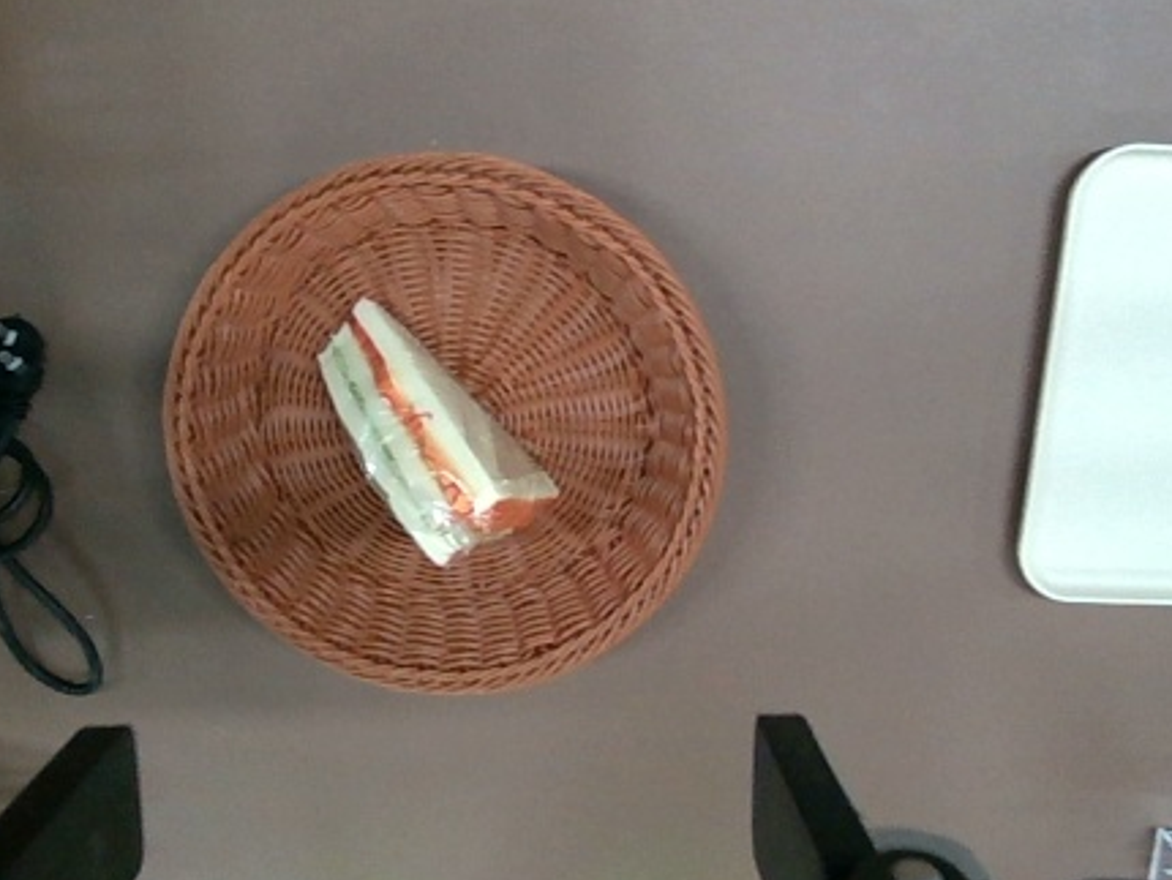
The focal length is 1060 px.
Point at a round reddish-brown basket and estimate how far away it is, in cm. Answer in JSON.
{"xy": [252, 508], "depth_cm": 59.0}
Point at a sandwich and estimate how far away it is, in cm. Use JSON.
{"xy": [432, 434], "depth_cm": 50.8}
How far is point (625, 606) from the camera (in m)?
0.581
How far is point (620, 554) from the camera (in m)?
0.597
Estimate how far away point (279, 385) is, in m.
0.590
